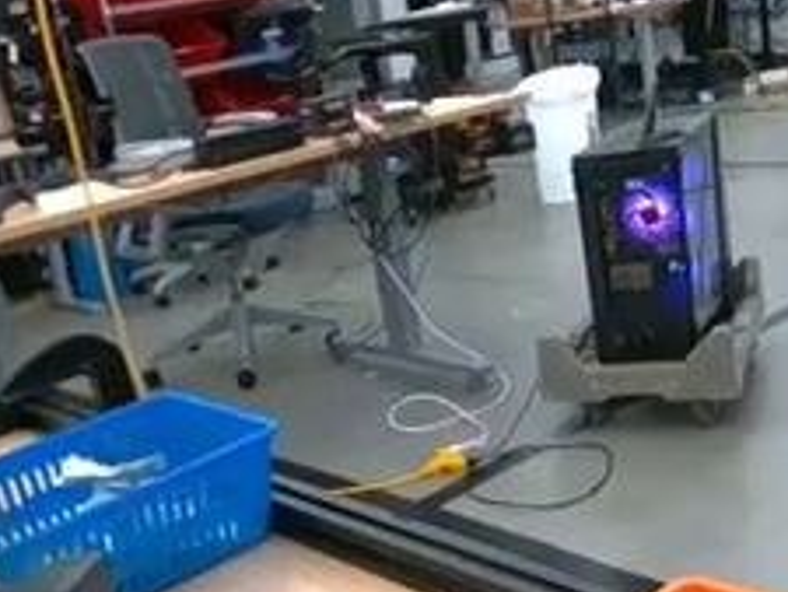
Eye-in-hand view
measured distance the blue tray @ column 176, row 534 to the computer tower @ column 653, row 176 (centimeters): 201.9
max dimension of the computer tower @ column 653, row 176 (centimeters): 50.9
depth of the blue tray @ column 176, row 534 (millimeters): 520
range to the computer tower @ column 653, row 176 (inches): 93.4
